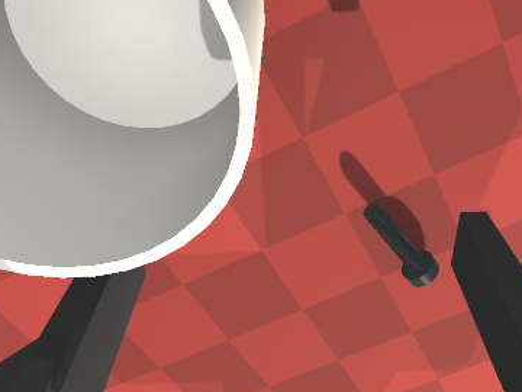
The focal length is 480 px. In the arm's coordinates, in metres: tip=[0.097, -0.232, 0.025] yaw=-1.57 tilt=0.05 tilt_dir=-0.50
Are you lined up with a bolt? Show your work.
Bolt: pixel (415, 263)
Going straight down, the gripper lands at: (294, 184)
Gap right in the picture ~ 0.049 m
Gap up in the picture ~ -0.034 m
Picture right, in the arm's axes = (cos(yaw), sin(yaw)) = (cos(-1.57), sin(-1.57)) = (0.001, -1.000)
Picture up, in the arm's axes = (-sin(yaw), cos(yaw)) = (1.000, 0.001)
Move = gap right * picture right + gap up * picture up = 0.049 * (0.001, -1.000) + (-0.034) * (1.000, 0.001) = (-0.034, -0.049) m
Goal = tip + move = (0.097, -0.232) + (-0.034, -0.049) = (0.063, -0.281) m
Distance to move = sqrt((-0.034)**2 + (-0.049)**2) = 0.060 m
Lined up (within 0.02 m)? 0.060 >= 0.02, so no
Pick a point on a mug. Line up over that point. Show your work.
Mug: pixel (48, 70)
Going straight down, the gripper lands at: (294, 184)
Gap right in the picture ~ -0.082 m
Gap up in the picture ~ 0.051 m
Picture right, in the arm's axes = (cos(yaw), sin(yaw)) = (cos(-1.57), sin(-1.57)) = (0.001, -1.000)
Picture up, in the arm's axes = (-sin(yaw), cos(yaw)) = (1.000, 0.001)
Move = gap right * picture right + gap up * picture up = -0.082 * (0.001, -1.000) + 0.051 * (1.000, 0.001) = (0.051, 0.082) m
Goal = tip + move = (0.097, -0.232) + (0.051, 0.082) = (0.148, -0.150) m
Distance to move = sqrt(0.051**2 + 0.082**2) = 0.097 m
Lined up before the move (within 0.02 m)? 0.097 >= 0.02, so no
